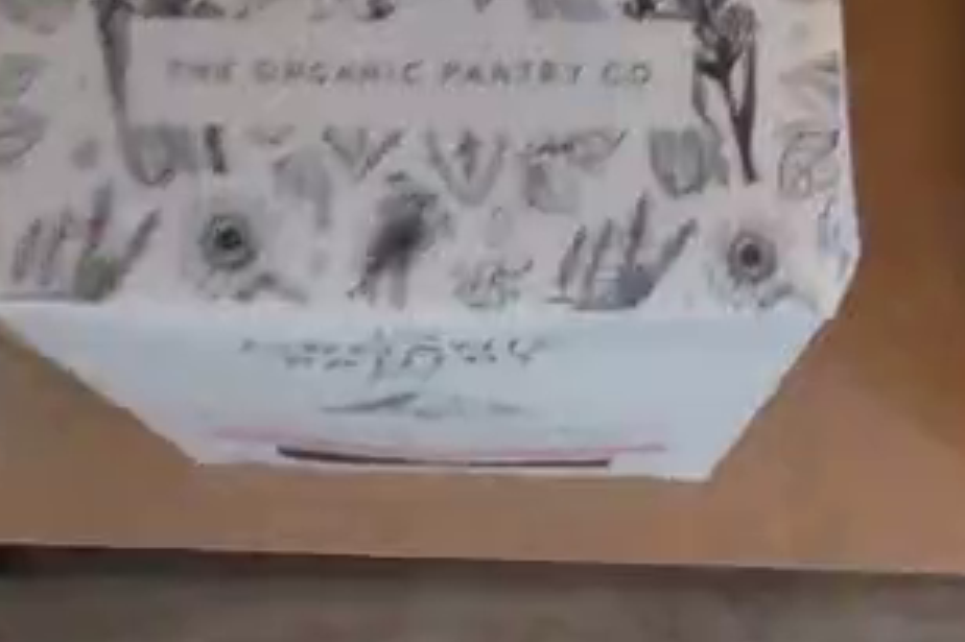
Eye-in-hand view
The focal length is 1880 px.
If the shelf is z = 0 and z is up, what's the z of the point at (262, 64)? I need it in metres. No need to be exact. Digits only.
0.18
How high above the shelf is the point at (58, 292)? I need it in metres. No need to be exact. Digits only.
0.18
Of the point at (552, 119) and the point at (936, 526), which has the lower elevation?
point at (936, 526)
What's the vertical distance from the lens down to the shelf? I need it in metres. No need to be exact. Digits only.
0.43
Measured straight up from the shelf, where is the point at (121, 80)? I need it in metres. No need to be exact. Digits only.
0.18
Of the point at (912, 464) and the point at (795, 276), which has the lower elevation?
point at (912, 464)
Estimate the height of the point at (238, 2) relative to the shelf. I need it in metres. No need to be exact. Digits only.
0.18
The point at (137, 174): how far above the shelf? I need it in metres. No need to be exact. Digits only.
0.18
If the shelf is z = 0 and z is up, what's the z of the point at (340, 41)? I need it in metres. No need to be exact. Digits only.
0.18
